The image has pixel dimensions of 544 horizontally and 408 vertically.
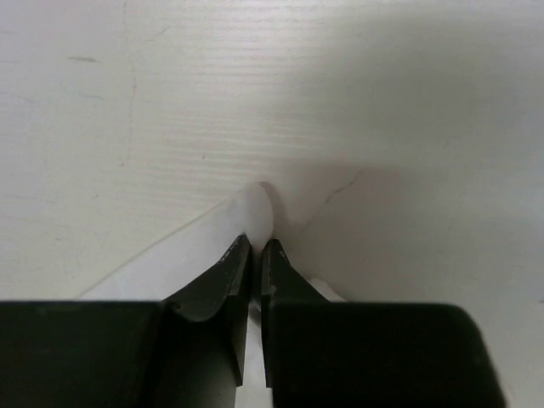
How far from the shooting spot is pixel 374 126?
11.6 cm

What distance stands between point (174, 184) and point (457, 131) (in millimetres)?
110

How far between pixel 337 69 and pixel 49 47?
0.108 metres

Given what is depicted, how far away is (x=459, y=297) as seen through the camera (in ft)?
0.469

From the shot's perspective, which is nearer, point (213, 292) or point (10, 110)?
point (213, 292)

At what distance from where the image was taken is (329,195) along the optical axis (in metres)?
0.131

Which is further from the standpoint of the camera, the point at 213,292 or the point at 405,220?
the point at 405,220

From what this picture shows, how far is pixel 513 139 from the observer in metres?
0.110

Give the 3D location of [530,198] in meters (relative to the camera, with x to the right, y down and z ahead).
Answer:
(0.093, -0.004, 0.118)

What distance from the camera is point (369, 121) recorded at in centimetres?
11.5

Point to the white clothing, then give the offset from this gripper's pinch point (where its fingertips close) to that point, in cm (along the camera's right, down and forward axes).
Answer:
(257, 208), offset (0.0, -1.7, -1.1)

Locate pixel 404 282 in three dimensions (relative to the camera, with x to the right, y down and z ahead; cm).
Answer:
(5.7, 3.2, 14.5)

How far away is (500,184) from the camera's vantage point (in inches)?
4.63

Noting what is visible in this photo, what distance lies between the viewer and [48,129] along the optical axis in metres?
0.141

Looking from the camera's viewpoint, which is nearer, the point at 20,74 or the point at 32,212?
the point at 20,74

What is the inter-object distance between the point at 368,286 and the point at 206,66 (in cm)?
11.2

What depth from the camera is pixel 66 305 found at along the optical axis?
0.035m

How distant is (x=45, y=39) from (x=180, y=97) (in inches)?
2.17
